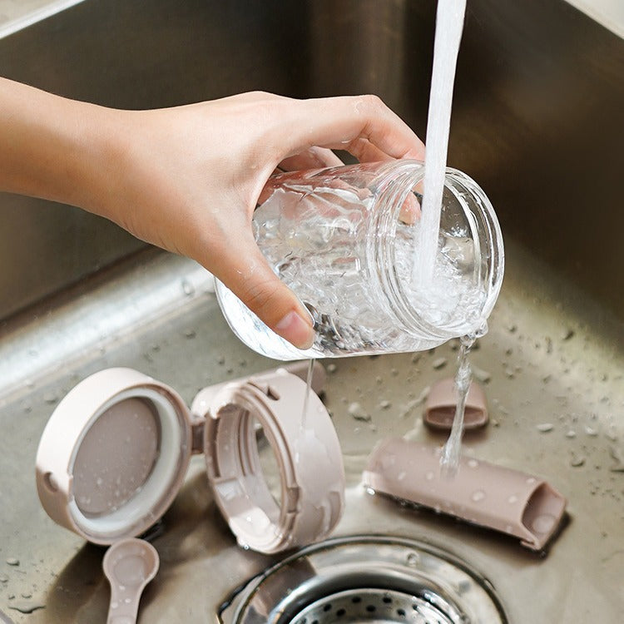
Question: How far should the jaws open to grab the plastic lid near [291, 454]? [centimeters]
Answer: Around 7.6 cm

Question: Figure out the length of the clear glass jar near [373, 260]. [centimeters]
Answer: Around 10.8 cm

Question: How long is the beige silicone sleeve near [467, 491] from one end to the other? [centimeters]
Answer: Around 9.1 cm

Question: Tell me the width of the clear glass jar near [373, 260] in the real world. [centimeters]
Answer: Around 7.1 cm

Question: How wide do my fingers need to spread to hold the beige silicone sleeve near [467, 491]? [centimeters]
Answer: Around 2.7 cm

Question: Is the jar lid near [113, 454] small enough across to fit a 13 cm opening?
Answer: Yes

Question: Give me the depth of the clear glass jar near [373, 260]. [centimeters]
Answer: Around 63.3 cm

